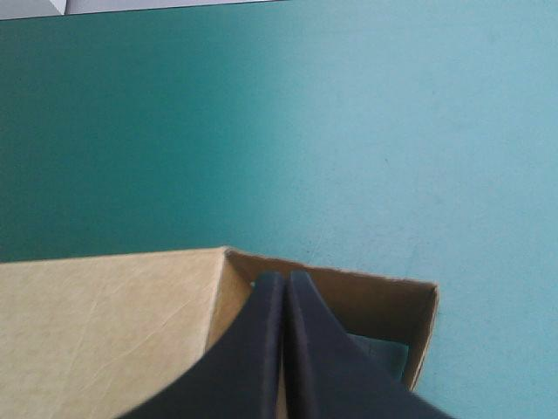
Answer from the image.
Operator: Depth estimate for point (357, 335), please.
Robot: Depth: 36.4 centimetres.
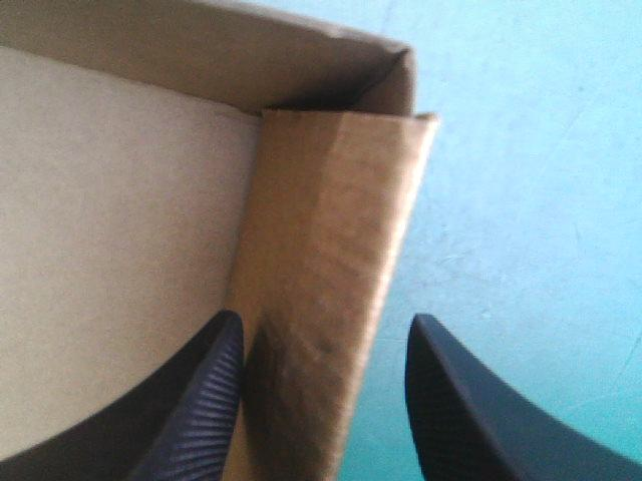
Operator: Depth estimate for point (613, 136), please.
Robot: Depth: 19.2 centimetres.
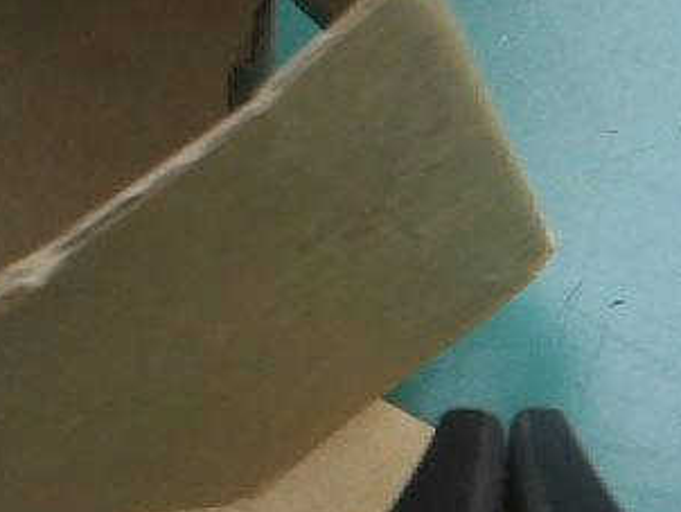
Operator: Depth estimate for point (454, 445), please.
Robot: Depth: 10.7 centimetres.
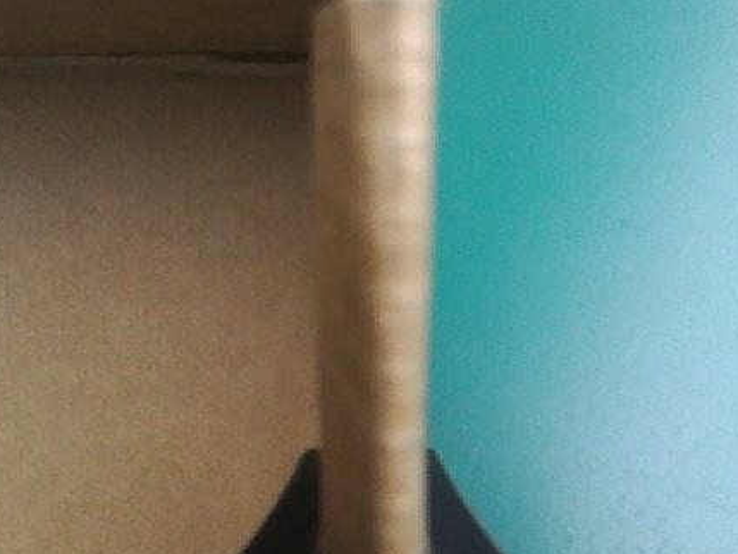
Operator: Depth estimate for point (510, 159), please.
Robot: Depth: 37.7 centimetres.
